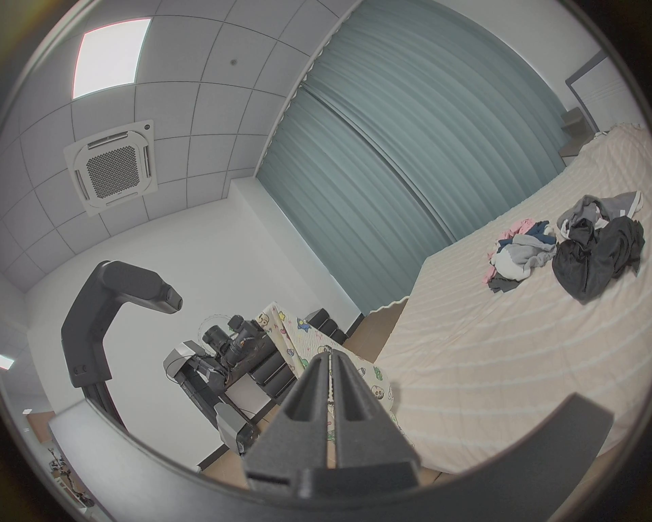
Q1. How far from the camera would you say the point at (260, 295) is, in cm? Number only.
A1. 228.7

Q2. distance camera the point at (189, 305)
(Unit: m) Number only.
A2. 1.730

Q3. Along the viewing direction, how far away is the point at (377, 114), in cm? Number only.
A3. 136.2

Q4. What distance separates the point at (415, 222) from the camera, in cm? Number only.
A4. 163.6

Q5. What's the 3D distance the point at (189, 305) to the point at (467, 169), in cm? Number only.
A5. 318.1

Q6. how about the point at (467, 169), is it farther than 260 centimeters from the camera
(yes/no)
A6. No.

